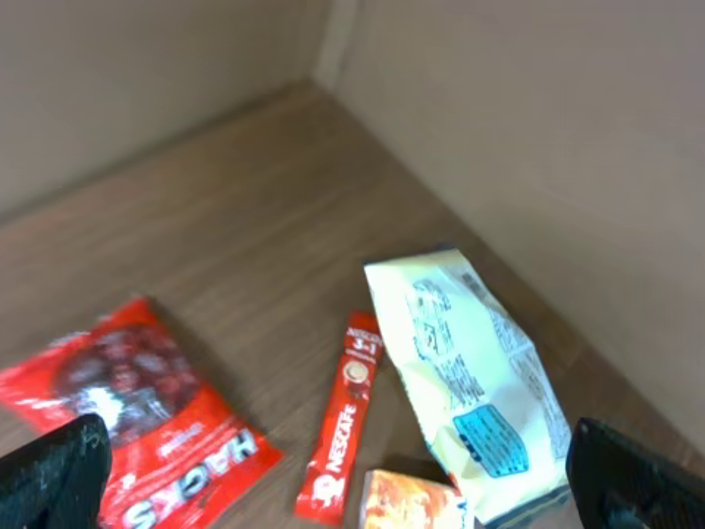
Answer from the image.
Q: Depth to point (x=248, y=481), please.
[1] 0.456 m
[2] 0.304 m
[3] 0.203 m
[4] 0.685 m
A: 2
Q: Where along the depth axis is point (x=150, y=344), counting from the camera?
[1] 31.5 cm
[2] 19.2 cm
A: 1
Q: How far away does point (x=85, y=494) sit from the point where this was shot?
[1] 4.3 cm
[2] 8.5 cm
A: 2
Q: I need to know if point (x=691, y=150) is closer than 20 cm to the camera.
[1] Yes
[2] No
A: 2
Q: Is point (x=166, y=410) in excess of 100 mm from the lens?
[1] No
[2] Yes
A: 2
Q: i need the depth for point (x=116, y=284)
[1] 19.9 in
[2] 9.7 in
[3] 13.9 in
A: 3
